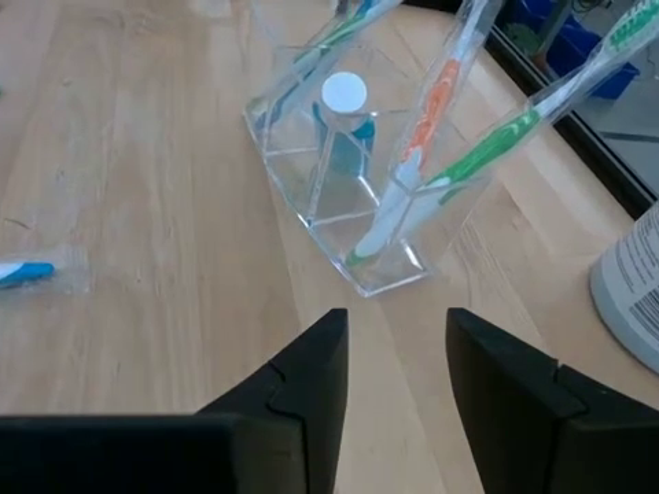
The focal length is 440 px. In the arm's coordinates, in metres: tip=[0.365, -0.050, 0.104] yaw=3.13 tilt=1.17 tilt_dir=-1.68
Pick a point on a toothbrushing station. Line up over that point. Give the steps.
Toothbrushing station: at (359, 206)
Going straight down, the gripper lands at: (322, 471)
Offset right in the picture ≈ 0.013 m
Offset up in the picture ≈ 0.163 m
Picture right, in the arm's axes = (cos(yaw), sin(yaw)) = (cos(3.13), sin(3.13)) = (-1.000, 0.012)
Picture up, in the arm's axes = (-sin(yaw), cos(yaw)) = (-0.012, -1.000)
Move = offset right × picture right + offset up × picture up = 0.013 × (-1.000, 0.012) + 0.163 × (-0.012, -1.000) = (-0.015, -0.163) m
New position = tip + move = (0.365, -0.050) + (-0.015, -0.163) = (0.350, -0.213) m
Distance to move = √((-0.015)² + (-0.163)²) = 0.164 m
Lined up before the move (within 0.02 m)? 0.164 ≥ 0.02, so no
